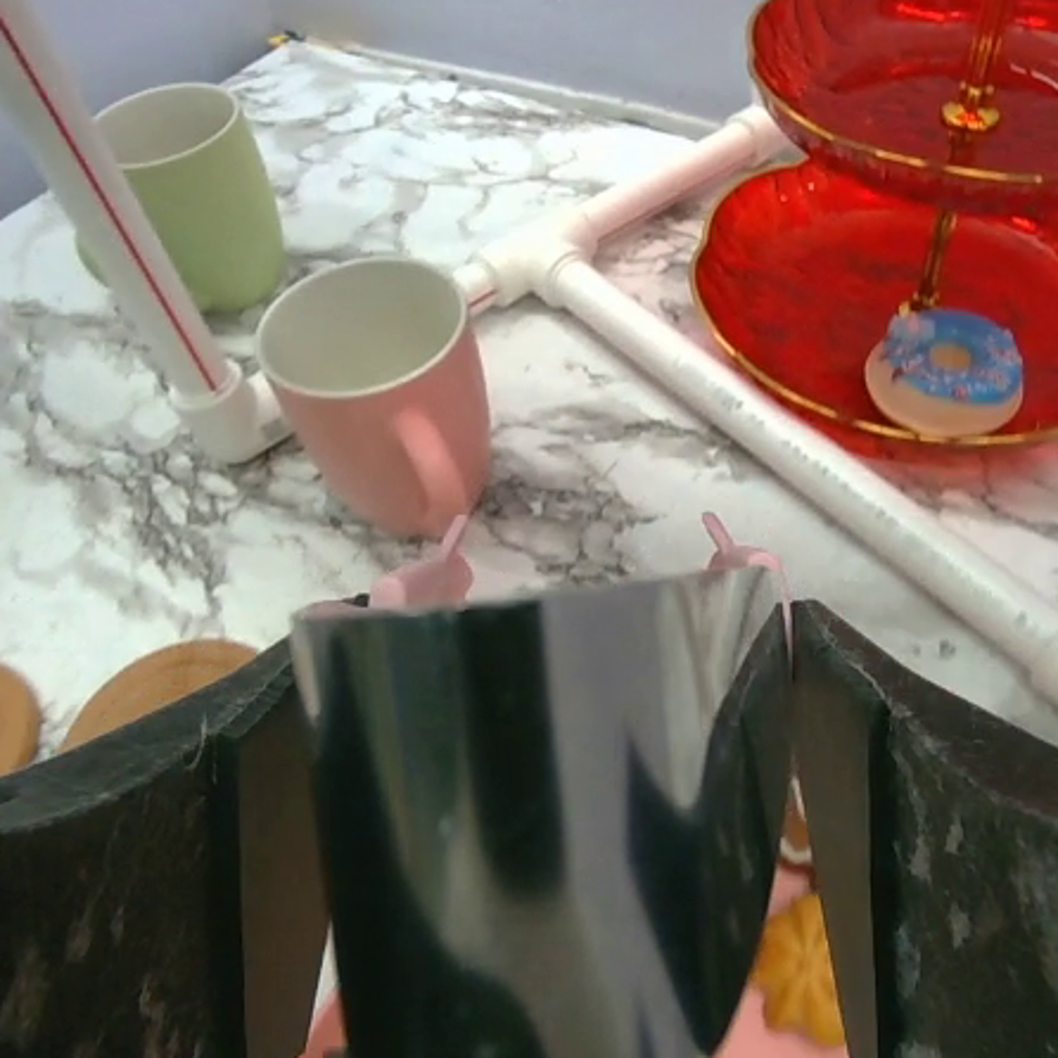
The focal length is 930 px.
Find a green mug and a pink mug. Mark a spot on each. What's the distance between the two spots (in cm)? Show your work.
Green mug: at (219, 181), depth ≈ 47.0 cm
Pink mug: at (371, 366), depth ≈ 41.0 cm
Difference across the image ≈ 14.0 cm
Depth difference = 47.0 - 41.0 = 6.0 cm
Distance = √(difference across the image² + depth difference²) = √(14.0² + 6.0²) = 15.2 cm
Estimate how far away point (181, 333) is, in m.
0.390
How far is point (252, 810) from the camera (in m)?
0.098
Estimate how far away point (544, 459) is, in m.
0.444
